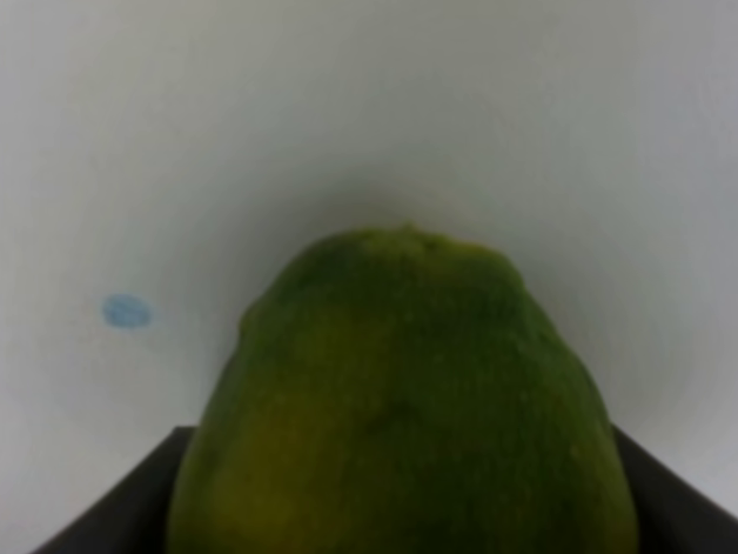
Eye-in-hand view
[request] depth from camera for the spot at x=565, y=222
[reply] I'd estimate 0.119 meters.
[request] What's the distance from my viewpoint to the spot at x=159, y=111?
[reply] It's roughly 0.117 meters from the lens.
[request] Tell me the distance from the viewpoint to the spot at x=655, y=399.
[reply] The depth is 0.128 meters.
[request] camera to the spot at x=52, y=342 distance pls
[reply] It's about 0.130 meters away.
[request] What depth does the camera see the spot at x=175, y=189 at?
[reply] Its depth is about 0.121 meters.
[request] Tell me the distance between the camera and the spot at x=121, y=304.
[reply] 0.127 meters, roughly.
